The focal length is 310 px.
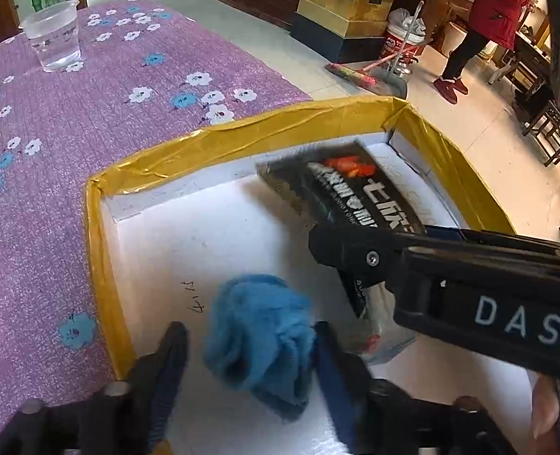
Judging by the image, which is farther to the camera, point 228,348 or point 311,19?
point 311,19

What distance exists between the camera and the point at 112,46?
11.34 inches

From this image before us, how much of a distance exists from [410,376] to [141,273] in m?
0.17

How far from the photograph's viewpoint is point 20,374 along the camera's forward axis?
11.2cm

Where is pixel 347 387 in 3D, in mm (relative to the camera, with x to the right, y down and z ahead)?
(20, 45, 77)

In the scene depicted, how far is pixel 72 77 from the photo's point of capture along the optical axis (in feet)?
0.82

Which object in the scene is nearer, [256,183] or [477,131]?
[256,183]

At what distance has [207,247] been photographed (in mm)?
172

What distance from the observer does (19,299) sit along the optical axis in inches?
5.27

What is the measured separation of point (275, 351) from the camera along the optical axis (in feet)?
0.38

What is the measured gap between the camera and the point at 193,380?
0.441 feet

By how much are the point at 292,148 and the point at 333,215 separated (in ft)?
0.25

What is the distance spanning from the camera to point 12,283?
137 mm

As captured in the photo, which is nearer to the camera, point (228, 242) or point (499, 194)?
point (228, 242)

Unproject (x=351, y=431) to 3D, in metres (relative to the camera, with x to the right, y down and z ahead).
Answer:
(0.021, 0.054, 0.067)

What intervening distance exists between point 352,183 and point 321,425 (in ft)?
0.41

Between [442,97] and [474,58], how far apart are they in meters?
2.13

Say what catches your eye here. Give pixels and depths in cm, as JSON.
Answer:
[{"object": "yellow-taped box", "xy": [201, 148], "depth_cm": 16.7}, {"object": "blue crumpled cloth", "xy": [260, 341], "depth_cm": 11.6}, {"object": "purple flowered tablecloth", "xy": [52, 153], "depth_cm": 19.3}]
